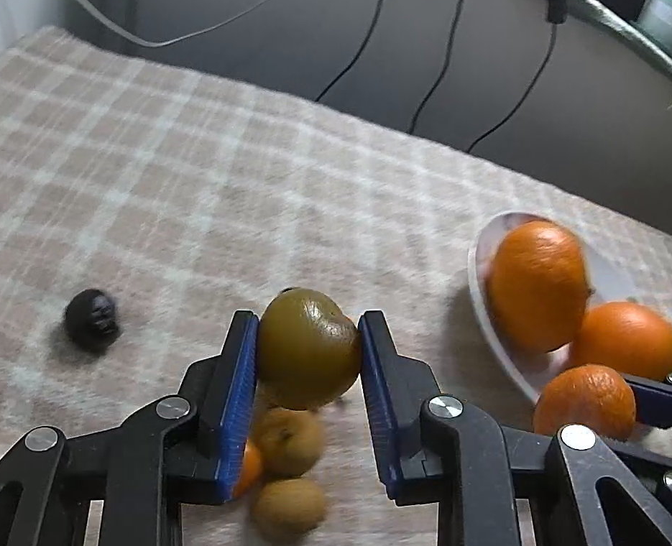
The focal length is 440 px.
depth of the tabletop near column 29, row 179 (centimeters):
19.9
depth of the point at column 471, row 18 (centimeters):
40.8
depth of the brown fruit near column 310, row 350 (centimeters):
11.1
